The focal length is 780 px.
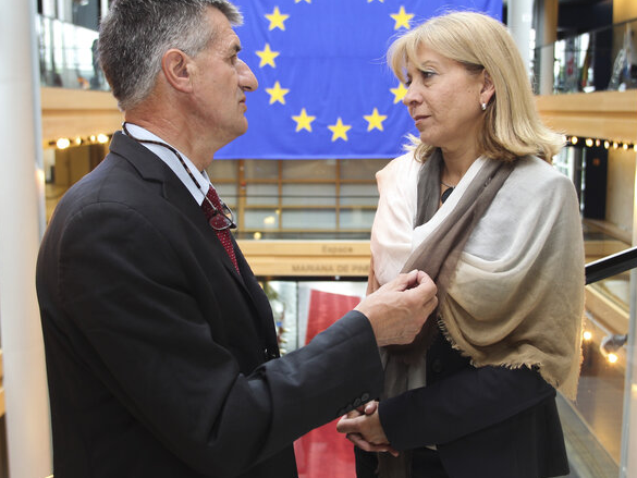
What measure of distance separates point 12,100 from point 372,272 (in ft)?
18.8

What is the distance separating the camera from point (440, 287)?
1591 mm

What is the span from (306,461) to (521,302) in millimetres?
1850

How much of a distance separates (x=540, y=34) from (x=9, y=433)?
35.5ft

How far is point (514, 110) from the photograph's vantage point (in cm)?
172

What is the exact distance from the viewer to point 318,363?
121 cm

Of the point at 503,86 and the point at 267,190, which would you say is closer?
the point at 503,86

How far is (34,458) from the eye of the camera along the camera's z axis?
735 centimetres

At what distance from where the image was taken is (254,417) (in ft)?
3.75

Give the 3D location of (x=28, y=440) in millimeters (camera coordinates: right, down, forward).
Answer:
(-2739, 1905, 7402)

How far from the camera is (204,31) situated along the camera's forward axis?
1333 mm

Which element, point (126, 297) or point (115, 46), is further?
point (115, 46)

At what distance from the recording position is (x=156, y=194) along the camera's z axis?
3.98 ft

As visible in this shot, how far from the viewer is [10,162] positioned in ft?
22.2

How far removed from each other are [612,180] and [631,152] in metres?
0.59

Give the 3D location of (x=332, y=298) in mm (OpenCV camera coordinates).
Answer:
(256, 1079, 14049)

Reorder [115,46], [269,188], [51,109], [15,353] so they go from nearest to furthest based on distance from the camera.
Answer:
[115,46], [15,353], [51,109], [269,188]

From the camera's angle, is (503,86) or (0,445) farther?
(0,445)

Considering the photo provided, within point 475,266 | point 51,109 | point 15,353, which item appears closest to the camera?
point 475,266

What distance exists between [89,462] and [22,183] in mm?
6115

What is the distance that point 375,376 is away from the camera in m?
1.27

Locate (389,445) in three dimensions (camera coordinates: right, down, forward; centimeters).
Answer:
(16, 45, 171)

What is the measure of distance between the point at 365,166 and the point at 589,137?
4982 mm
